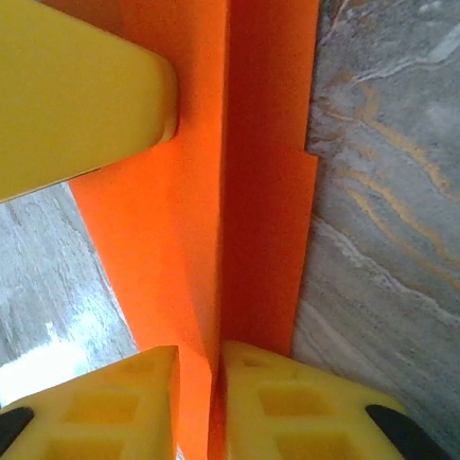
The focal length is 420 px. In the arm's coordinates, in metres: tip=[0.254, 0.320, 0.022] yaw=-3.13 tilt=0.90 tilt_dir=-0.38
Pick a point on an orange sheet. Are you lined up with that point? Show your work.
Orange sheet: at (196, 220)
Going straight down, the gripper lands at: (203, 361)
Offset right in the picture: about -0.003 m
Offset up in the picture: about 0.032 m
Picture right, in the arm's axes = (cos(yaw), sin(yaw)) = (cos(-3.13), sin(-3.13)) = (-1.000, -0.012)
Picture up, in the arm's axes = (-sin(yaw), cos(yaw)) = (0.012, -1.000)
Move = offset right * picture right + offset up * picture up = -0.003 * (-1.000, -0.012) + 0.032 * (0.012, -1.000) = (0.003, -0.032) m
Target = tip + move = (0.254, 0.320) + (0.003, -0.032) = (0.257, 0.288) m
Length of the move = sqrt(0.003^2 + (-0.032)^2) = 0.032 m
Lined up (within 0.02 m)? 0.032 >= 0.02, so no
